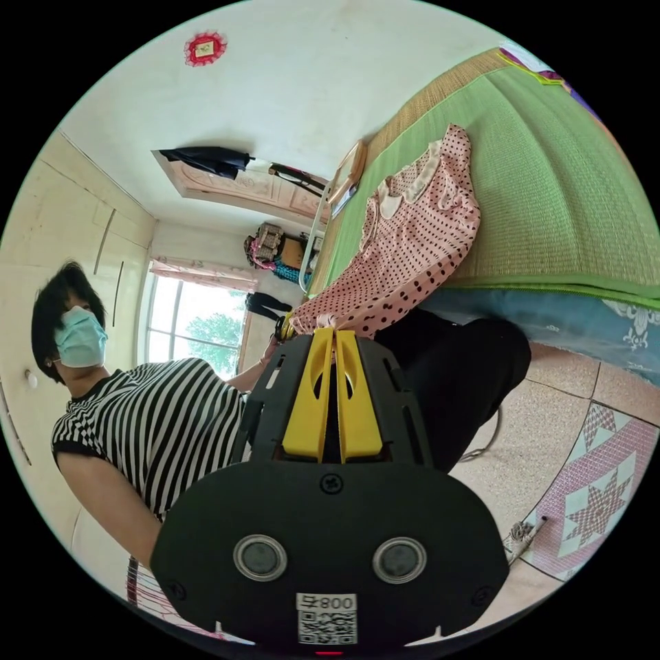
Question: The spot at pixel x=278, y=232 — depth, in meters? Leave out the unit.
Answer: 2.475

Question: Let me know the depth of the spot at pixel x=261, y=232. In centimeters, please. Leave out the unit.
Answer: 242.8

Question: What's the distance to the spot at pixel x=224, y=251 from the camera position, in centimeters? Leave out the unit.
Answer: 280.5

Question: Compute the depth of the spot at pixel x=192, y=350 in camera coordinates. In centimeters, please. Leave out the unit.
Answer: 305.7

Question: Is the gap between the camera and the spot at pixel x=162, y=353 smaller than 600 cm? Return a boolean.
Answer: true

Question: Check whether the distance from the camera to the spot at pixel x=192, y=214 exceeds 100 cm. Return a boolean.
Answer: true

